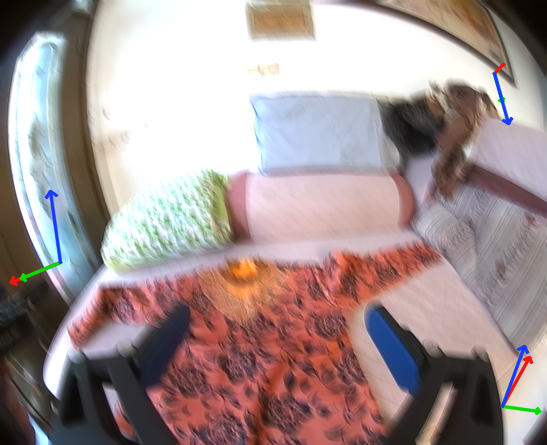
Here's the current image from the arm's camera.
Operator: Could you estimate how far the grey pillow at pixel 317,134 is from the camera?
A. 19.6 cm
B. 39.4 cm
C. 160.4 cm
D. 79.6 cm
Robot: D. 79.6 cm
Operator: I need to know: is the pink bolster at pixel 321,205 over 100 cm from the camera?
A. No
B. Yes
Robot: A. No
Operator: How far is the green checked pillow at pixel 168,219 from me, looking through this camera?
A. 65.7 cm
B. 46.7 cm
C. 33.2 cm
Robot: A. 65.7 cm
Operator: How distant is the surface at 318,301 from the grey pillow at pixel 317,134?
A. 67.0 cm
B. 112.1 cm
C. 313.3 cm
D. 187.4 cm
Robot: A. 67.0 cm
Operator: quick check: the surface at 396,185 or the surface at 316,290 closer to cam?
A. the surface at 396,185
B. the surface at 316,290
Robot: B. the surface at 316,290
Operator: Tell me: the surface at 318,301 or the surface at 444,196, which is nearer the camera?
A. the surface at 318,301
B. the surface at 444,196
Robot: A. the surface at 318,301
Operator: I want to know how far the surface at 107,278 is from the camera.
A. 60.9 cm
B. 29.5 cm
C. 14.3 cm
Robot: A. 60.9 cm
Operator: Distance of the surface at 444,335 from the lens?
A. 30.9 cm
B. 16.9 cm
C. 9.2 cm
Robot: A. 30.9 cm
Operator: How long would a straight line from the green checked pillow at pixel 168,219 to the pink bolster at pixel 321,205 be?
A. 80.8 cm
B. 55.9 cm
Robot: B. 55.9 cm
